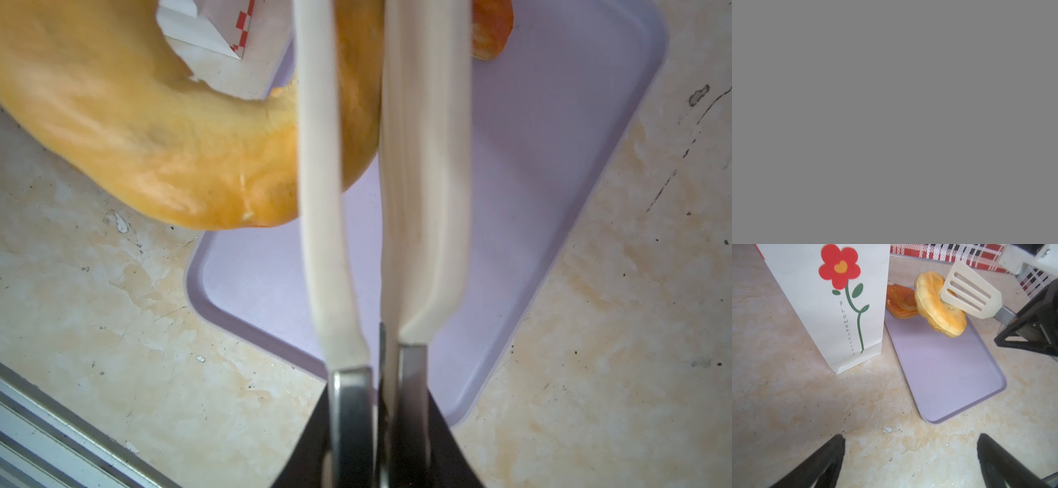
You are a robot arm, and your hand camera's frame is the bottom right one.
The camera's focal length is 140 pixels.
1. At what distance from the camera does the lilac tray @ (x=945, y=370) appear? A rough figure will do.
Approx. 0.34 metres.
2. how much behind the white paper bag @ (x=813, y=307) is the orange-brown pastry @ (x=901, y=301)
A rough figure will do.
Approx. 0.21 metres.
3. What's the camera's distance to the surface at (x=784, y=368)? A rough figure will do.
Approx. 0.30 metres.
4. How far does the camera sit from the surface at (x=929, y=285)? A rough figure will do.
Approx. 0.20 metres.
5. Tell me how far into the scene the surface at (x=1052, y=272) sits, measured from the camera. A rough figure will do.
Approx. 0.11 metres.
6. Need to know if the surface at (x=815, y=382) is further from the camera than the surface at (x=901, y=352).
No.
